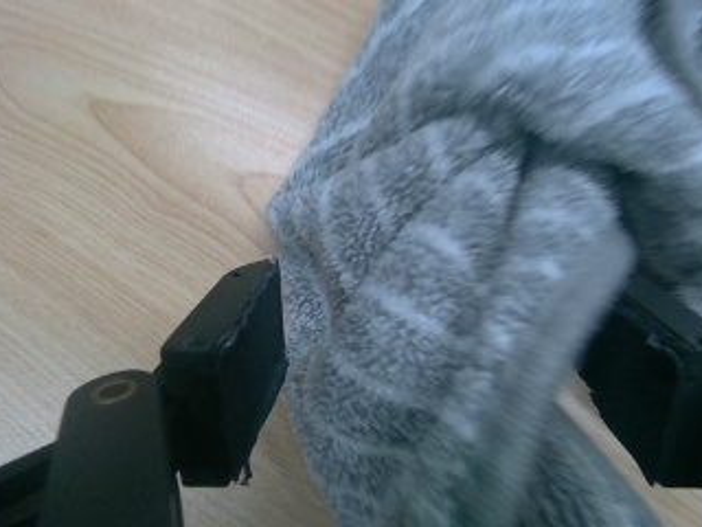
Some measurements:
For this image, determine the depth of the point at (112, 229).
about 147 millimeters
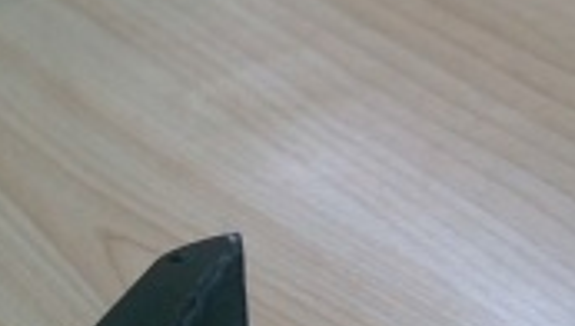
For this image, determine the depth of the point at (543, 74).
about 229 millimeters
